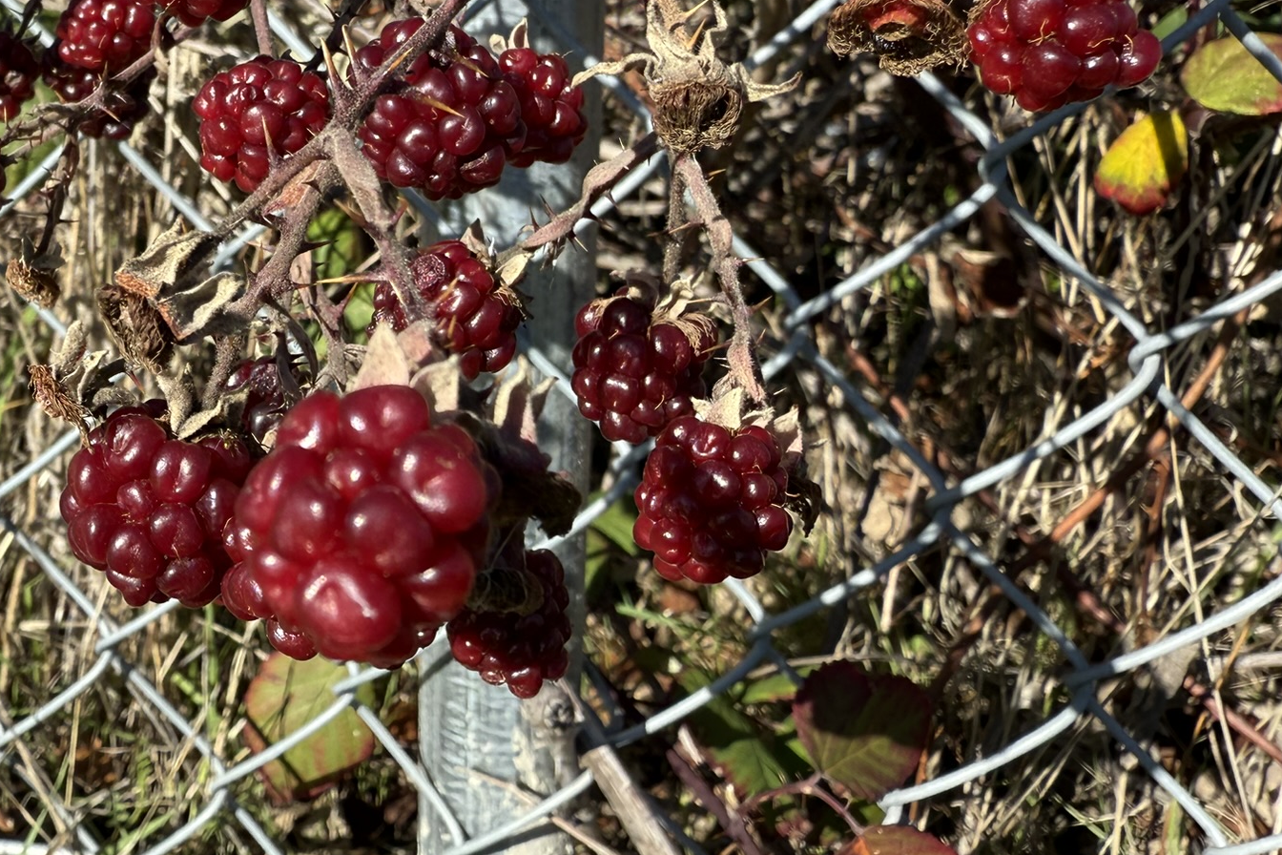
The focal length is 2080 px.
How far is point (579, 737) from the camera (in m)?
0.317
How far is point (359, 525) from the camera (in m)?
0.178
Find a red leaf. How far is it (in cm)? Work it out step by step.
Location: (862, 726)
Endpoints: (800, 689), (920, 761)
Apparent size = √((920 - 800)² + (761 - 689)²) = 140 px
Actual size ≈ 2.1 cm
Depth = focal length × actual size / apparent size = 2080 × 2.1 / 140 = 31.2 cm
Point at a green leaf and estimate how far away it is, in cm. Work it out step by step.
Location: (294, 712)
Endpoints: (279, 656), (323, 790)
Apparent size = √((323 - 279)² + (790 - 656)²) = 141 px
Actual size ≈ 2.5 cm
Depth = focal length × actual size / apparent size = 2080 × 2.5 / 141 = 36.9 cm
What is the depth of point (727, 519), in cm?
23.0
